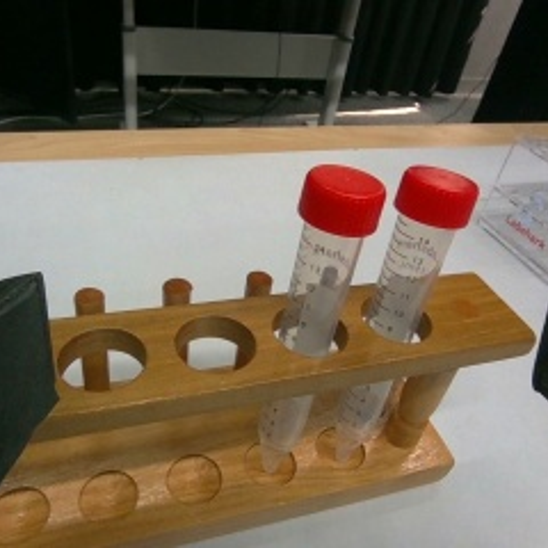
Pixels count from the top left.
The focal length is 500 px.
[request] For the wooden tube rack at (138, 473) to come late in a sideways sweep across the picture, which side should the sweep start on, left or right?
[reply] Right
[request] If the robot grabbed at the view's centre and missed the wooden tube rack at (138, 473), on which side of the wooden tube rack at (138, 473) did that attempt land, left or right?
[reply] Right
